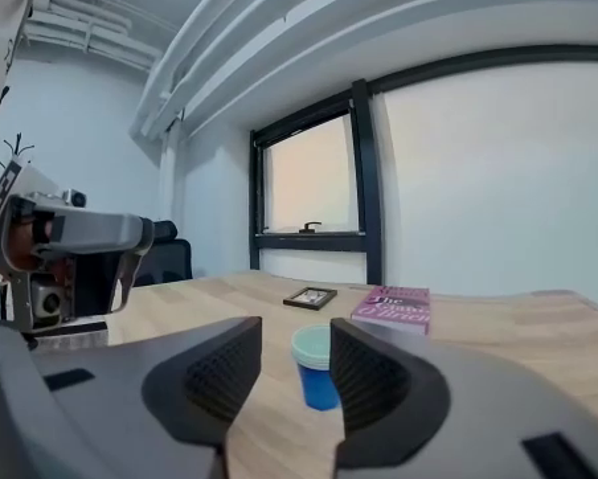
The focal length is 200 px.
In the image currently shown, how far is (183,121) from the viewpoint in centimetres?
150.7

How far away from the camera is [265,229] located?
4.929 feet

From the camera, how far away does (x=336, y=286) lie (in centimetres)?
74.7

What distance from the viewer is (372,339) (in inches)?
3.41

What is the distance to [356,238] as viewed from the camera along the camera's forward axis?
1.032 metres

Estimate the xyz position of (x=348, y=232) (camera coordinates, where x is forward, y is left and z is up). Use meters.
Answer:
(1.071, -0.271, 0.038)

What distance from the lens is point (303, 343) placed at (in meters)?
0.220

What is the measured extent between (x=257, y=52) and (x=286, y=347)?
4.626 feet

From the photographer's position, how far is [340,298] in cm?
60.9

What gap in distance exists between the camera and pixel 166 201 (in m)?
1.520

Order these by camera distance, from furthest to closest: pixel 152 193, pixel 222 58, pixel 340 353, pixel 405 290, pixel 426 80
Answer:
pixel 152 193 → pixel 222 58 → pixel 426 80 → pixel 405 290 → pixel 340 353

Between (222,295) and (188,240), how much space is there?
1.302 m

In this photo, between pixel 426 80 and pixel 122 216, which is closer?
pixel 122 216

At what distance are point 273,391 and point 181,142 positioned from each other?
2172 millimetres

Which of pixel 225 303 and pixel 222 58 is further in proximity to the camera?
pixel 222 58

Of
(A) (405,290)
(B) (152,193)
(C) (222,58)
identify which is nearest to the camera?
(A) (405,290)

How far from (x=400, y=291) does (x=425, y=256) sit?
0.476 m

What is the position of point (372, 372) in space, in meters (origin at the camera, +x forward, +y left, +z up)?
(0.078, -0.032, -0.059)

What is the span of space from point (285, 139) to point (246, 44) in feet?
2.208

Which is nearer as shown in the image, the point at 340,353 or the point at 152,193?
the point at 340,353

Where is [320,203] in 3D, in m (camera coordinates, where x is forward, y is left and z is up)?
(1.220, -0.137, 0.226)

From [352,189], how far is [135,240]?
1.092m

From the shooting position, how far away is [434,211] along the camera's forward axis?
83.9 centimetres
